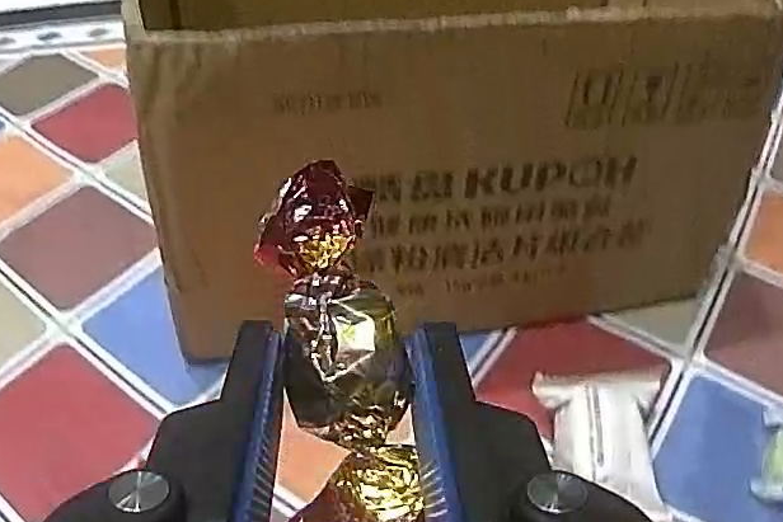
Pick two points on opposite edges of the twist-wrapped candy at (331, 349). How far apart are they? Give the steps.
Real size ≈ 1.8 cm
Edge pixels: (280, 357), (399, 339)
Apparent size = √((399 − 280)² + (357 − 339)²) = 120 px
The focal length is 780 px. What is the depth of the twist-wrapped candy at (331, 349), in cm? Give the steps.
Distance from the camera = focal length × real size ÷ apparent size = 780 × 1.8 ÷ 120 = 11.7 cm
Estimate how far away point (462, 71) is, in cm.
23.4
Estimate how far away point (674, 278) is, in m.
0.317
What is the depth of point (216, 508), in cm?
7.8
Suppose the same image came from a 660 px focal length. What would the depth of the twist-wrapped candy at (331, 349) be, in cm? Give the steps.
Distance from the camera = focal length × real size ÷ apparent size = 660 × 1.8 ÷ 120 = 9.9 cm
